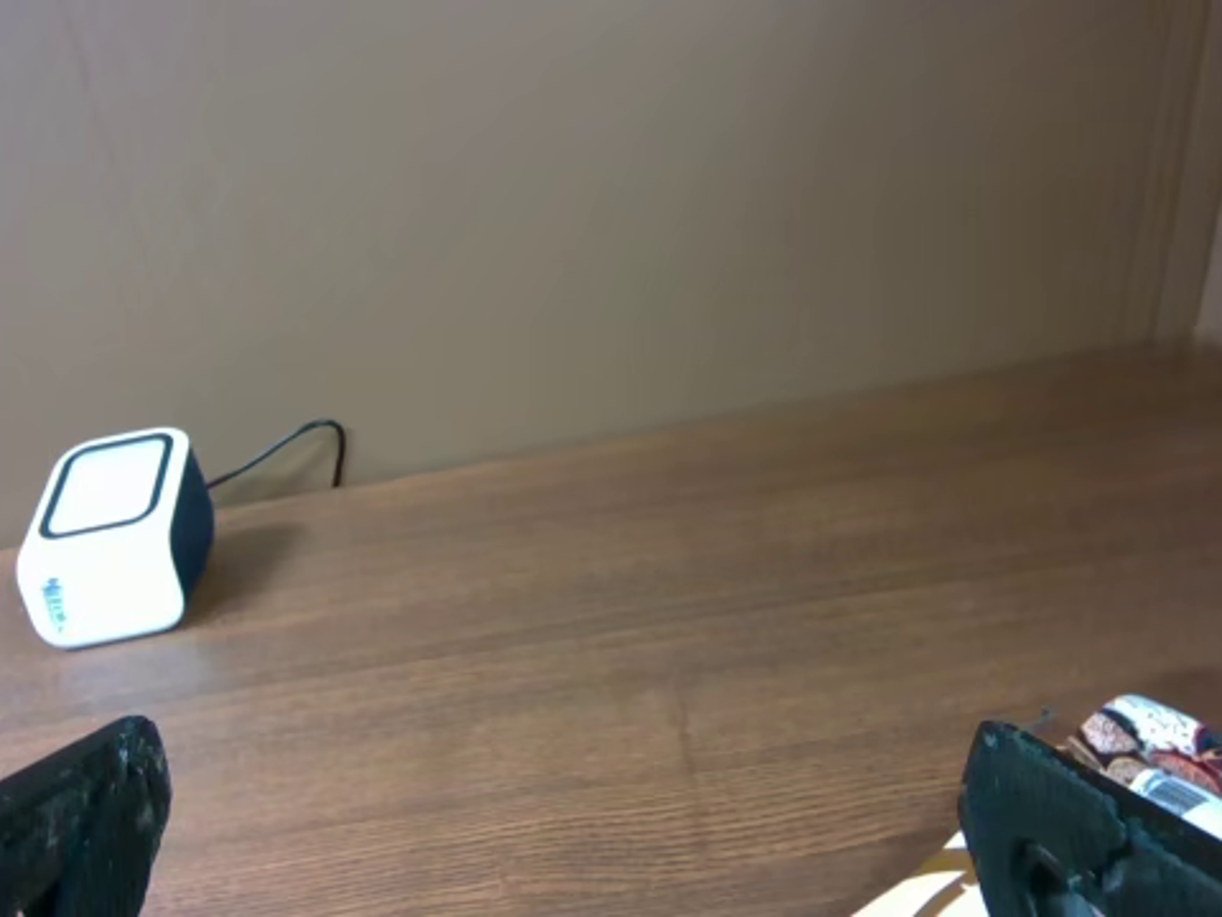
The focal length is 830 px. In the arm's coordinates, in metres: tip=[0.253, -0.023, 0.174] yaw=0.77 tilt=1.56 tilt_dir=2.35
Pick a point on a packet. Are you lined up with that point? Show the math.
Packet: at (1220, 762)
Where the gripper would land if lowered straight down: below the picture
Error right in the picture ≈ 0.195 m
Error up in the picture ≈ 0.135 m
Picture right, in the arm's axes = (cos(yaw), sin(yaw)) = (cos(0.77), sin(0.77)) = (0.718, 0.696)
Picture up, in the arm's axes = (-sin(yaw), cos(yaw)) = (-0.696, 0.718)
Move = error right × picture right + error up × picture up = 0.195 × (0.718, 0.696) + 0.135 × (-0.696, 0.718) = (0.046, 0.233) m
Target = tip + move = (0.253, -0.023) + (0.046, 0.233) = (0.299, 0.210) m
Distance to move = √(0.046² + 0.233²) = 0.237 m
Lined up (within 0.02 m)? 0.237 ≥ 0.02, so no
